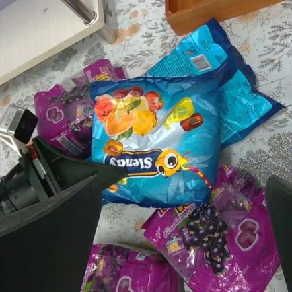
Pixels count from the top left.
How far to the side of the end effector does the orange compartment tray seen at [219, 0] lie? 5.3 cm right
my fingertips and the blue candy bag seen at [156, 138]: how far apart? 21.1 cm
Forward distance along the tool axis, fingertips to the orange compartment tray seen at [219, 0]? 36.3 cm
